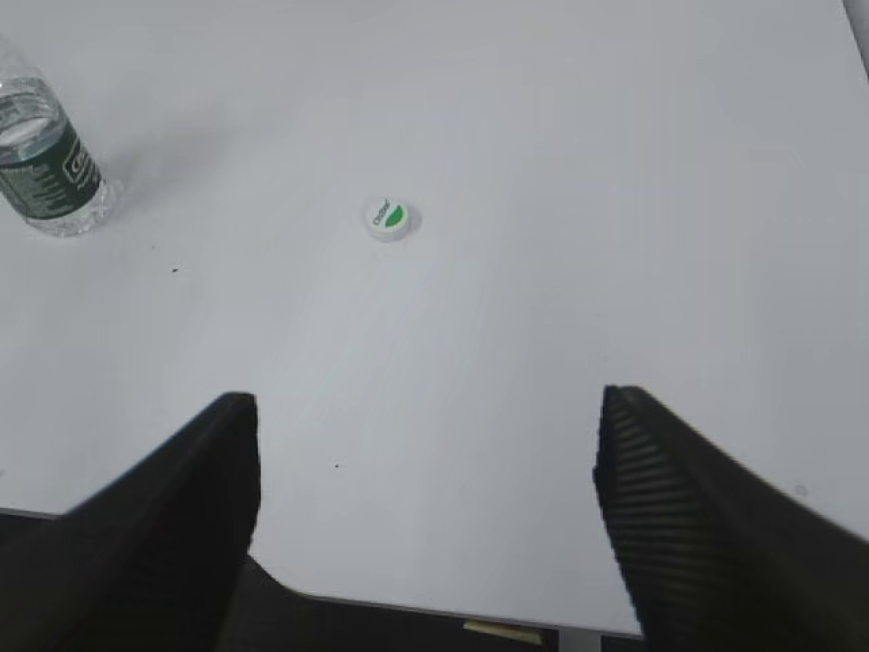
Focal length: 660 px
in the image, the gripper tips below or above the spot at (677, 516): above
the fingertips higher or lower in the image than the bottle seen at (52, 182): lower
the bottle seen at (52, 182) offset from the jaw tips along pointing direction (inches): 12
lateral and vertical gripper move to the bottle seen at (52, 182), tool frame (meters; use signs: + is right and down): [-0.23, 0.03]
